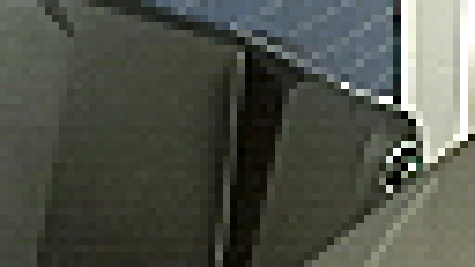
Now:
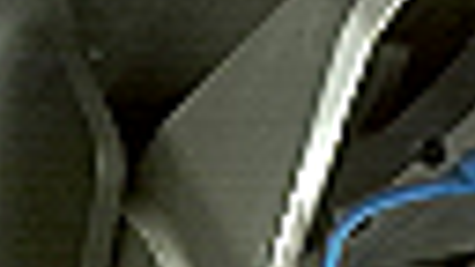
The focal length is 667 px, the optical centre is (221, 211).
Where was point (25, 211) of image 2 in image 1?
out of view
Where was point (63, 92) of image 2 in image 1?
out of view
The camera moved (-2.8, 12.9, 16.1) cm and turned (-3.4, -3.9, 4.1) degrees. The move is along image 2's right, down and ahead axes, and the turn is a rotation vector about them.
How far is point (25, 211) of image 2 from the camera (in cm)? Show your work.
In image 1: out of view, so can't triangulate
Estimated depth ≈ 23.4 cm
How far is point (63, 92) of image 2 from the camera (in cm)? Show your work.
In image 1: out of view, so can't triangulate
Estimated depth ≈ 22.7 cm
